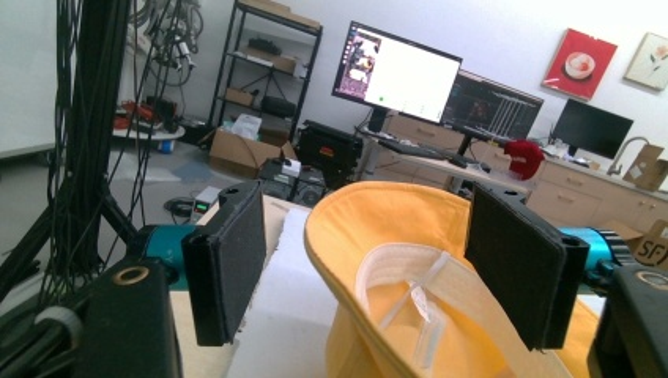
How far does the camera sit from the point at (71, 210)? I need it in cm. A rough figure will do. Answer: 91
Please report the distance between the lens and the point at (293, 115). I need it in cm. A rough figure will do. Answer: 297
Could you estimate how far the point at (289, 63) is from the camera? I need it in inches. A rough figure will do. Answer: 114
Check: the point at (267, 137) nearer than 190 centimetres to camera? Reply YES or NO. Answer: NO
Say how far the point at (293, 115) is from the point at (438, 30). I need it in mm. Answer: 1480
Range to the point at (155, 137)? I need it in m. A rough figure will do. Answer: 2.43
